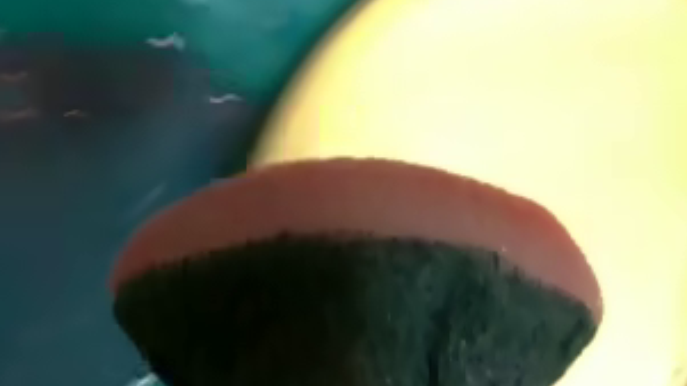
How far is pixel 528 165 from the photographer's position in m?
0.212

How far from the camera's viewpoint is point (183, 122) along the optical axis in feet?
0.607

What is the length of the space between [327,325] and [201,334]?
0.014 m

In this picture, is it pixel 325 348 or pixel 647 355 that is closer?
pixel 325 348

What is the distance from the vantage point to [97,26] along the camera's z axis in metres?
0.175

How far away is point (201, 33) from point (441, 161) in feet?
0.235

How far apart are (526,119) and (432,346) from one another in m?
0.147

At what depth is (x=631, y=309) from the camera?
9.25 inches

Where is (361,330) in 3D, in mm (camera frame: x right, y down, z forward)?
(2, 13, 70)

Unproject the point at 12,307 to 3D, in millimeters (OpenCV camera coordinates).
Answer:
(-82, 29, 185)

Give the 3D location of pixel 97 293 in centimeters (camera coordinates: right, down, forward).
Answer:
(-6.3, 2.6, 19.0)

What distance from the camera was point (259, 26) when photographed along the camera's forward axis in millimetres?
185

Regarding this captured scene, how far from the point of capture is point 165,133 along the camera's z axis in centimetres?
18.5

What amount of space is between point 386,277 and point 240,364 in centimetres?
1.7

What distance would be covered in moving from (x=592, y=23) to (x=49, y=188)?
5.87 inches

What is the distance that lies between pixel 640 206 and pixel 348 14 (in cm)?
10.9

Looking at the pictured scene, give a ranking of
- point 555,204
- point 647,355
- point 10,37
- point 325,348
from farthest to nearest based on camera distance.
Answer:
point 647,355 → point 555,204 → point 10,37 → point 325,348

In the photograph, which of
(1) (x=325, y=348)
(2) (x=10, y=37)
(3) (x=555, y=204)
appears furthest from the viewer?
(3) (x=555, y=204)

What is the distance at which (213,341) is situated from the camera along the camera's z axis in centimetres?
7.4

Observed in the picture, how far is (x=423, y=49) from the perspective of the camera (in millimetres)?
195

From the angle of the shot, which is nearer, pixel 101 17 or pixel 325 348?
pixel 325 348

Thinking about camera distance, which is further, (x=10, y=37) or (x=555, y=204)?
(x=555, y=204)

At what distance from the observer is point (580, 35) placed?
205 millimetres
